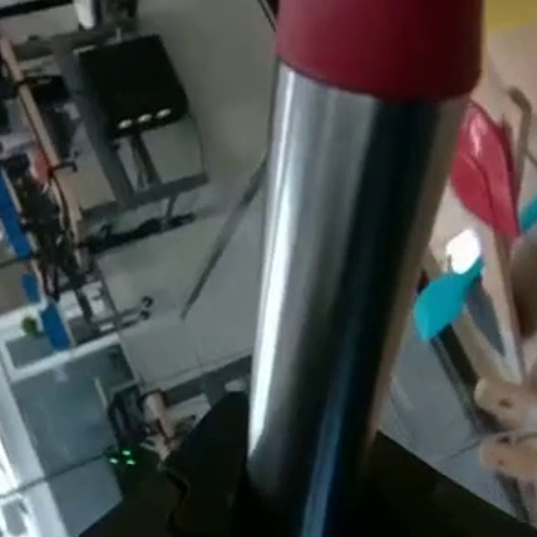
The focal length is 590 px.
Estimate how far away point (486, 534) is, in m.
0.06
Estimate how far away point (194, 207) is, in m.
3.67
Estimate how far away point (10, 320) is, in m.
3.66
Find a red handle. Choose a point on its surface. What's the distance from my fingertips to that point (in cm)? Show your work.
Where the fingertips would meet: at (283, 434), depth ≈ 11.0 cm
Red handle: at (380, 35), depth ≈ 4.5 cm
Ahead = object depth − fingertip depth = 4.5 − 11.0 = -6.5 cm
Right of the fingertips ≈ 0.2 cm
Down from the fingertips ≈ -4.2 cm
Distance = √(ahead² + right² + down²) = √((-6.5)² + 0.2² + (-4.2)²) = 7.7 cm
